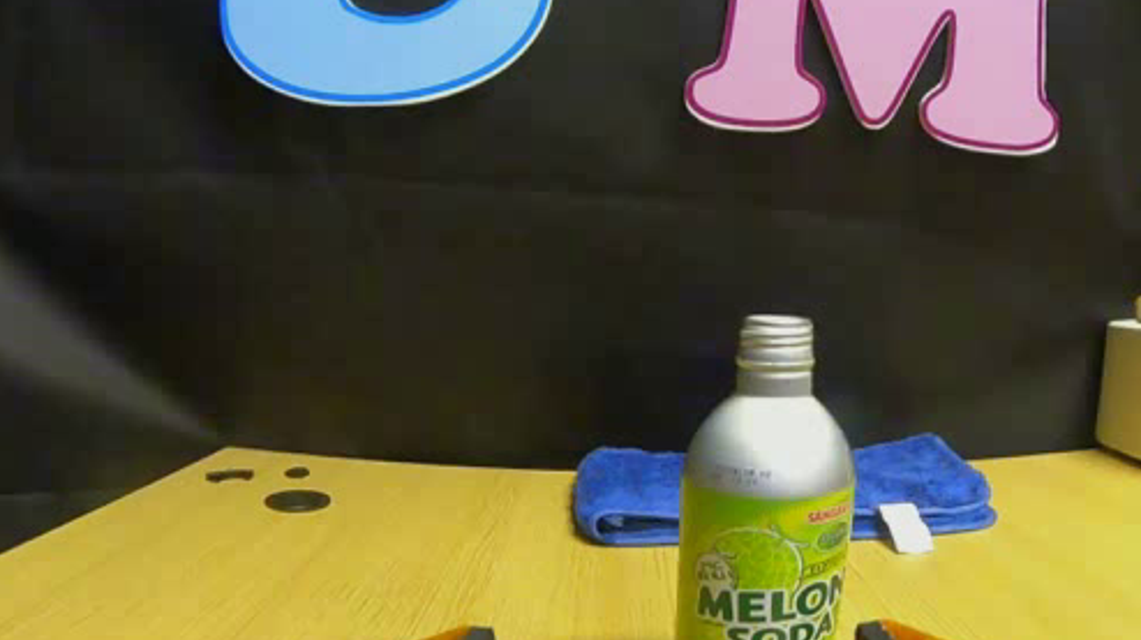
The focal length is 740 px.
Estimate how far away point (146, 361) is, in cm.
54.9
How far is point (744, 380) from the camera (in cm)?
25.4
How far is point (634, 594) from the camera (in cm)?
41.0
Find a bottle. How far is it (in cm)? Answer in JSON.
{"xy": [765, 551], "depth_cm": 23.3}
